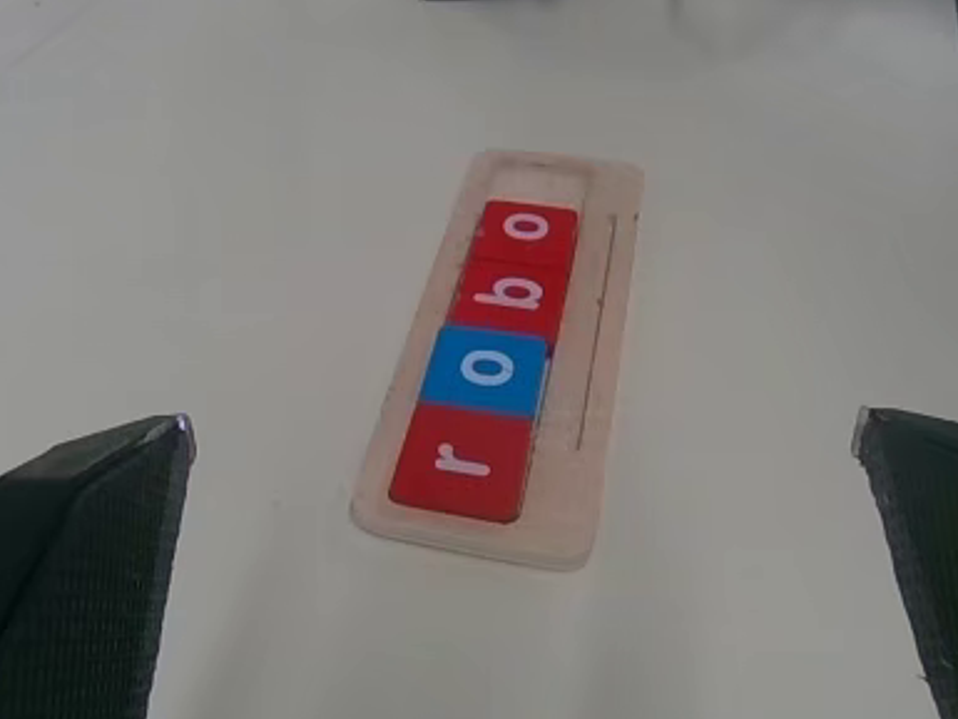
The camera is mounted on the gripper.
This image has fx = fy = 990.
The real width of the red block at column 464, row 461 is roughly 2.8cm.
